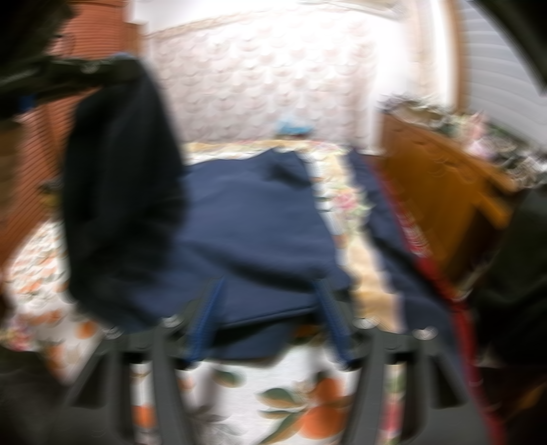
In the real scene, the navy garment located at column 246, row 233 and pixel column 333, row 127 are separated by 2.08 meters, point to point.
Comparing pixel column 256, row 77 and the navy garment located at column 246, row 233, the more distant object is pixel column 256, row 77.
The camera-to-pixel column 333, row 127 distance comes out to 1.87 meters.
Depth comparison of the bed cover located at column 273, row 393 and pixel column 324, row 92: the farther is pixel column 324, row 92.
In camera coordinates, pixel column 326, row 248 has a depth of 0.15 meters.
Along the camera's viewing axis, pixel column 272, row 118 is 1.94 meters out.
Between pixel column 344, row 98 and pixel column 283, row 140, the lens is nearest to pixel column 283, row 140.
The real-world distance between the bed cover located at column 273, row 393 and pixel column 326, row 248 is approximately 0.11 meters.
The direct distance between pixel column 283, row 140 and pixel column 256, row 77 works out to 0.91 meters.
